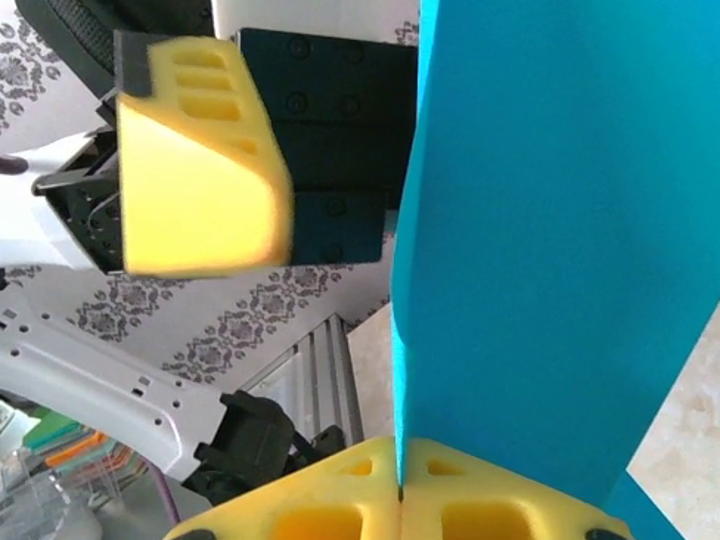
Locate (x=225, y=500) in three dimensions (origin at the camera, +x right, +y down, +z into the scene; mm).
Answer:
(-104, 179, 460)

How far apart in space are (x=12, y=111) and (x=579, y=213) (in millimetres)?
713

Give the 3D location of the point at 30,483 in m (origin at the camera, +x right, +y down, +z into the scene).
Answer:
(-0.455, 0.295, 0.834)

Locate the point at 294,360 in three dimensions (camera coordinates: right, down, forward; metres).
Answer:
(-0.087, 0.121, 0.789)

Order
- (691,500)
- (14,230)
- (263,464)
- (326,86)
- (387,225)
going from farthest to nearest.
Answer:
(263,464)
(691,500)
(14,230)
(387,225)
(326,86)

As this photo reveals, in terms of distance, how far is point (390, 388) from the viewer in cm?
61.1

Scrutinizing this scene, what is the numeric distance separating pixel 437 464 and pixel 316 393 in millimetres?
633

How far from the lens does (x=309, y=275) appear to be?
2.570 ft

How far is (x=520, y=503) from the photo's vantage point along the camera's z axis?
70 mm

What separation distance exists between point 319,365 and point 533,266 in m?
0.67

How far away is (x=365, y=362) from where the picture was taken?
681 mm

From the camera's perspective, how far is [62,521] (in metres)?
0.77

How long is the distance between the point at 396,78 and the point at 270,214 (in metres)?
0.10

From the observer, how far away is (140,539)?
75.3 cm

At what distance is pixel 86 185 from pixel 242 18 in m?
0.15

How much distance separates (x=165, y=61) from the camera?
121 mm

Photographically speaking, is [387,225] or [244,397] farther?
[244,397]

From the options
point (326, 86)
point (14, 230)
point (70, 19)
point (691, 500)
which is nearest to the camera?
point (326, 86)

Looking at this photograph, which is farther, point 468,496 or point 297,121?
point 297,121

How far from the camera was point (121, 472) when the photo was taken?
0.88 metres

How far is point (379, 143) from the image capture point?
0.585 feet

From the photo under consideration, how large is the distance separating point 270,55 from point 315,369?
0.62 meters

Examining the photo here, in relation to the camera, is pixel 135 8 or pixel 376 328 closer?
pixel 135 8
